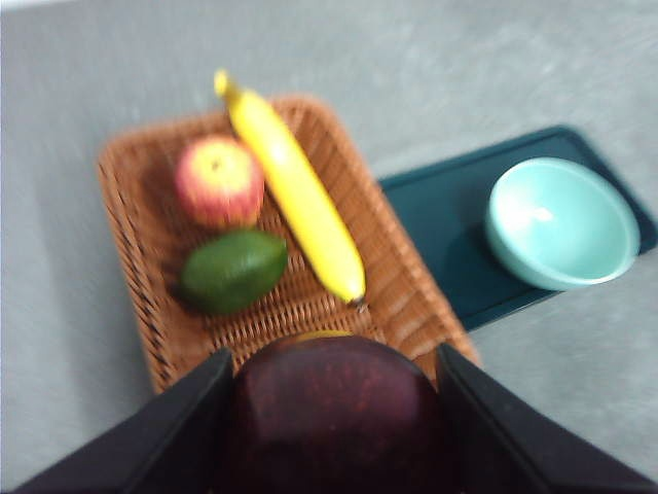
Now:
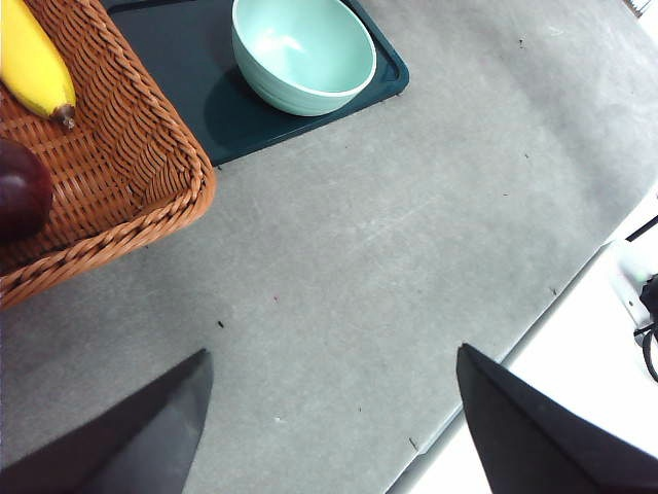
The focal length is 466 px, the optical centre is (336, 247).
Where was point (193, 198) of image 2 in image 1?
hidden
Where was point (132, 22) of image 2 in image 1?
[398, 199]
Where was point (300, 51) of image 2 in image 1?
[544, 216]
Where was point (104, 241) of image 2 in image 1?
hidden
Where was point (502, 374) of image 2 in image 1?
on the gripper
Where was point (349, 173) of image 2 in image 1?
[594, 345]
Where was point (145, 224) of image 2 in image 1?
hidden
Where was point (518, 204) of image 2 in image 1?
out of view
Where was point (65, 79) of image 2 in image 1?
[360, 272]
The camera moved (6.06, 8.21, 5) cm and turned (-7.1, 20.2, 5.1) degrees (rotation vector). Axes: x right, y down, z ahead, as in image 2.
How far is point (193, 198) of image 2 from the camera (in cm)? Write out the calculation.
Same point in image 1: hidden, so can't triangulate
Estimated depth ≈ 27.1 cm
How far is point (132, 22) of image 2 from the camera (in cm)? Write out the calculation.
Same point in image 1: (398, 199)
Lens distortion: small
Corrected for the turn = (398, 199) rotated by (7.1, -20.2, -5.1) degrees = (224, 140)
Parallax in y = 140 - 22 = 118 px
Pixels from centre = 140 - 247 = -107 px
Depth = (focal length · move down - pixels from centre · move ahead) / parallax = (466 · 8.21 - (-107) · 5) / 118 = (3825.86 - (-535)) / 118 = 4360.86 / 118 = 37.0 cm
